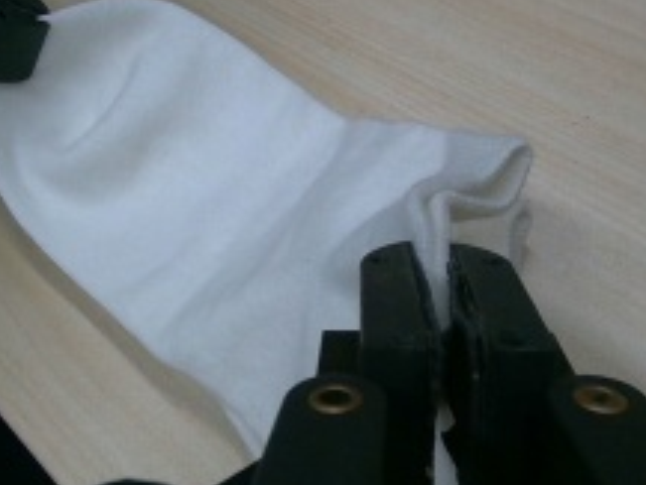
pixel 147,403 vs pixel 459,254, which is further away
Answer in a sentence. As for pixel 147,403 and pixel 459,254, the farther away is pixel 147,403.
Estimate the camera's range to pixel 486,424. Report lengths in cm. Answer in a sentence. Pixel 486,424 is at a depth of 7.4 cm.
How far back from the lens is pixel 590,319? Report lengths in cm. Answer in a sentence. The z-distance from the camera to pixel 590,319 is 15.0 cm.
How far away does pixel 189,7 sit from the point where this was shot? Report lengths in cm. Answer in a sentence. From the lens, pixel 189,7 is about 23.4 cm away.
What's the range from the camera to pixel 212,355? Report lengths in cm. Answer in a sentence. Pixel 212,355 has a depth from the camera of 16.2 cm.
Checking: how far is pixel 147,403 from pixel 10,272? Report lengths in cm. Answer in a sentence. Pixel 147,403 and pixel 10,272 sit about 6.6 cm from each other.
